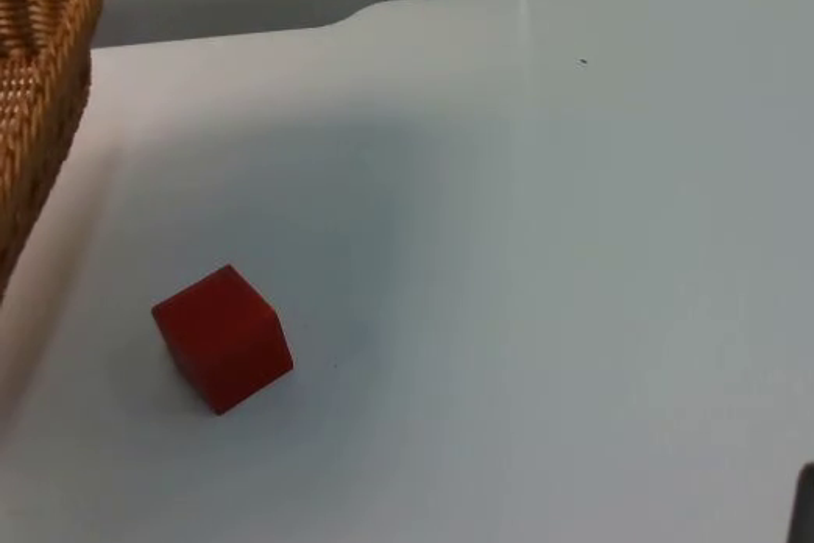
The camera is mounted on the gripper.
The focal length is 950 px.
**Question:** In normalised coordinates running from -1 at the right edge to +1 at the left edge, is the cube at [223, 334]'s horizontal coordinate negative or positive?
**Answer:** Positive.

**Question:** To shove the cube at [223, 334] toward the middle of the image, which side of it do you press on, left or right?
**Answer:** Left.

